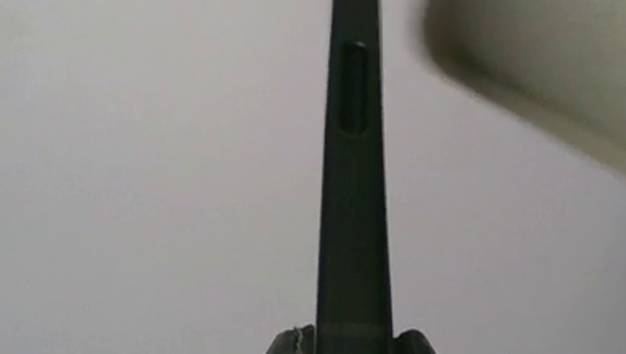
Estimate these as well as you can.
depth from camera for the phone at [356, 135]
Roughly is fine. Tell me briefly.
Measured from the camera, the phone at [356, 135] is 4 in away.
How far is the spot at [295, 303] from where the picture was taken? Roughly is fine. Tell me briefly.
Along the camera's viewing axis, the spot at [295, 303] is 21 in out.
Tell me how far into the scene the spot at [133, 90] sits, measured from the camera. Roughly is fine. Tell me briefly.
The z-distance from the camera to the spot at [133, 90] is 20 in.
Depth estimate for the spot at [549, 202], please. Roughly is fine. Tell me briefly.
The spot at [549, 202] sits 19 in from the camera.
